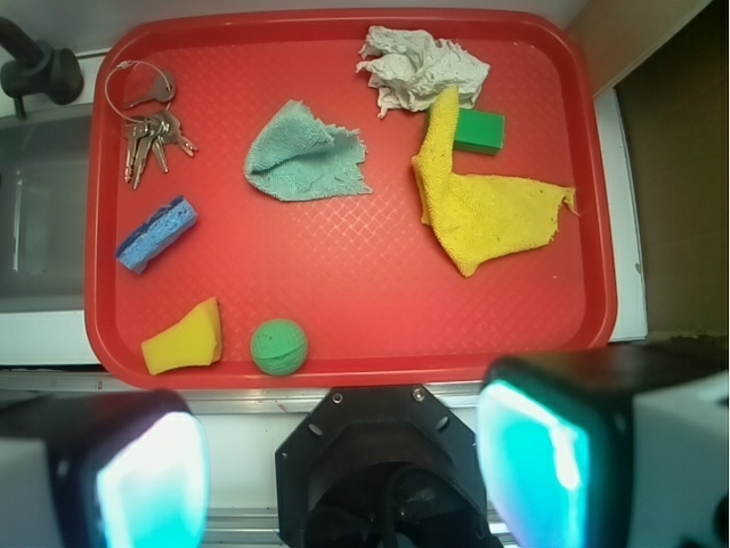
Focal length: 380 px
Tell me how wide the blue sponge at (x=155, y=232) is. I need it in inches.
Around 0.9 in.
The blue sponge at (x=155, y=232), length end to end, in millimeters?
Around 68 mm.
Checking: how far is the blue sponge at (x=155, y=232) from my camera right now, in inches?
Around 10.8 in.
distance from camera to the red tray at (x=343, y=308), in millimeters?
Around 290 mm.
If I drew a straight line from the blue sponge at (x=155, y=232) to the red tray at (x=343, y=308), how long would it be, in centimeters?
Around 15.2 cm.
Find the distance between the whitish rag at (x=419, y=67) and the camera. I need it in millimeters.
Around 284 mm.
